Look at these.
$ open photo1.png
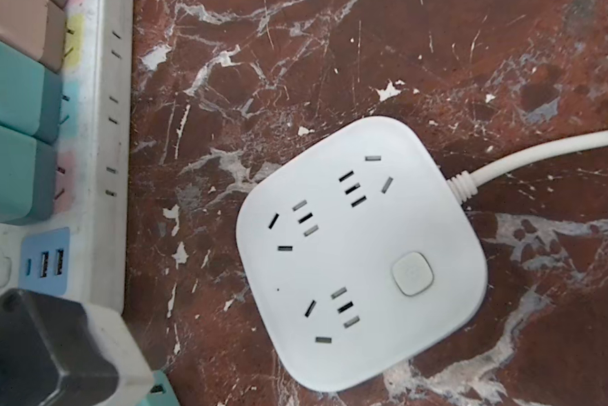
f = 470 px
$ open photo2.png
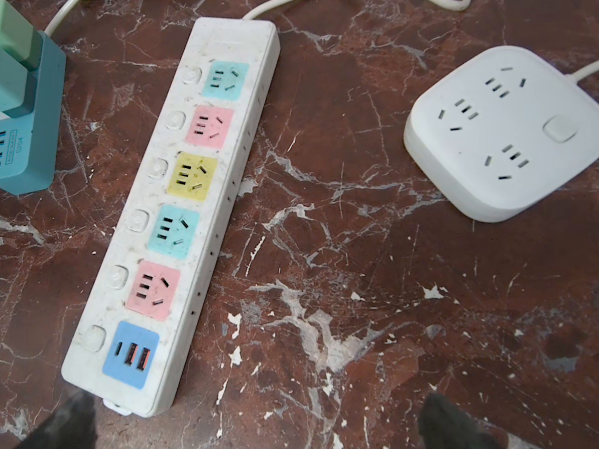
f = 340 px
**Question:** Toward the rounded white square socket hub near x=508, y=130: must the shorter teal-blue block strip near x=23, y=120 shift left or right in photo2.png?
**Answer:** Right.

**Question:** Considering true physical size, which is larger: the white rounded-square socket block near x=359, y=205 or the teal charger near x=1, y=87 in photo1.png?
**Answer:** The white rounded-square socket block.

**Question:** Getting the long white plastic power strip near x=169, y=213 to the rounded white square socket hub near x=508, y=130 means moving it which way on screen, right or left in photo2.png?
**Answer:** Right.

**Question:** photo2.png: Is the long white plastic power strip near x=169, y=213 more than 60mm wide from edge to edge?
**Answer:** Yep.

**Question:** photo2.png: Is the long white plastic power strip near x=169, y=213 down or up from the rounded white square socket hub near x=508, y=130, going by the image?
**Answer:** Down.

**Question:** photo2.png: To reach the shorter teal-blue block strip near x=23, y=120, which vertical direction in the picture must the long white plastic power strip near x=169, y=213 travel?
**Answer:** Up.

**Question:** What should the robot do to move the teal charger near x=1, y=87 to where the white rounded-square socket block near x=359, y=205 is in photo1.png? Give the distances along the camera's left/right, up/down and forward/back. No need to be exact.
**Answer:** Right 180mm, down 56mm, back 29mm.

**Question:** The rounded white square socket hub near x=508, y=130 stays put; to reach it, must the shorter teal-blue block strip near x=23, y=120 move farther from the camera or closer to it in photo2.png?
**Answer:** Closer.

